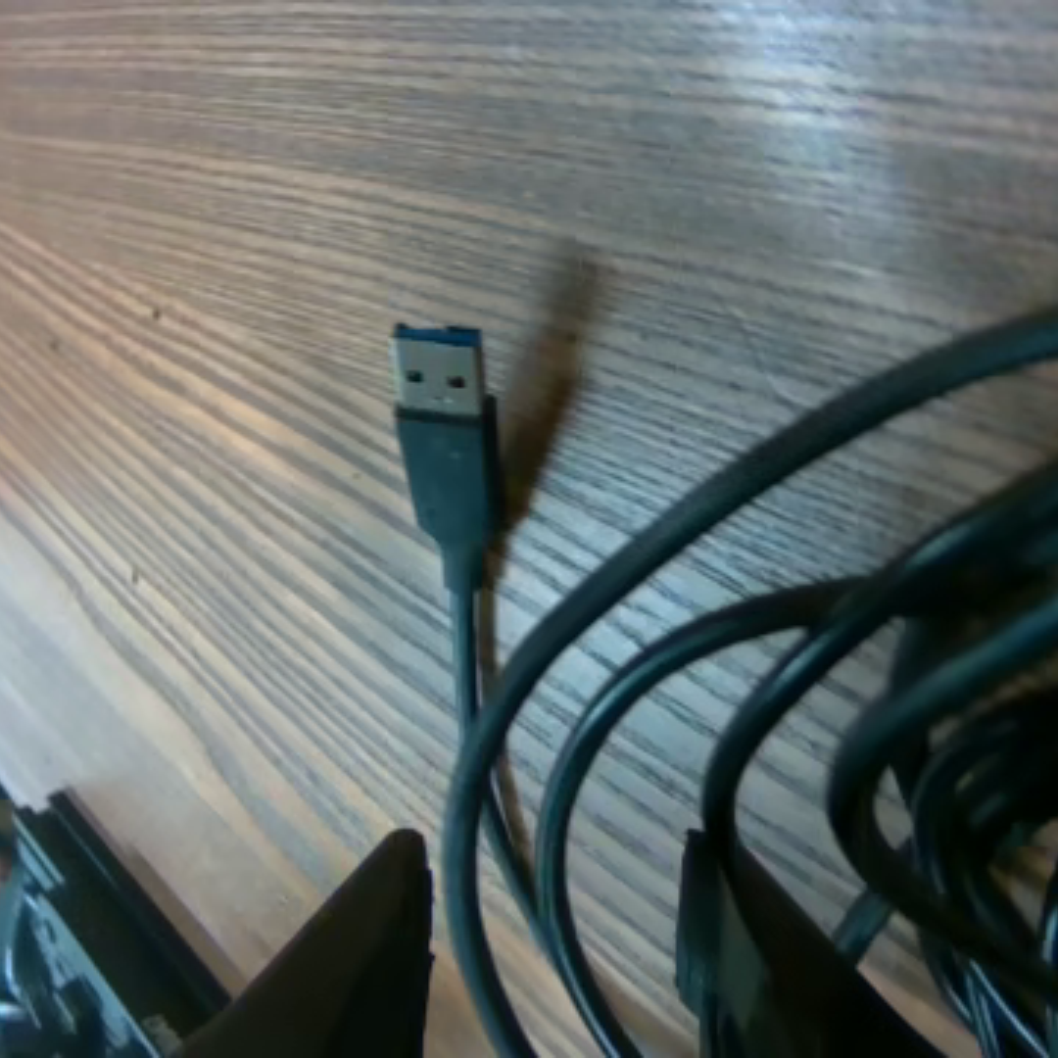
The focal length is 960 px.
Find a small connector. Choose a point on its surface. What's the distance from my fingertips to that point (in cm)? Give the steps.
Where the fingertips would meet: pixel (564, 877), depth ≈ 9.5 cm
Small connector: pixel (448, 409), depth ≈ 13.2 cm
Forward = object depth − fingertip depth = 13.2 − 9.5 = 3.7 cm
Right of the fingertips ≈ -1.6 cm
Down from the fingertips ≈ -5.1 cm
Distance = √(forward² + right² + down²) = √(3.7² + (-1.6)² + (-5.1)²) = 6.5 cm
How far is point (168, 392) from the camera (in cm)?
22.5
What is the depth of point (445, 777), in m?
0.187
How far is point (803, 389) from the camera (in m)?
0.112
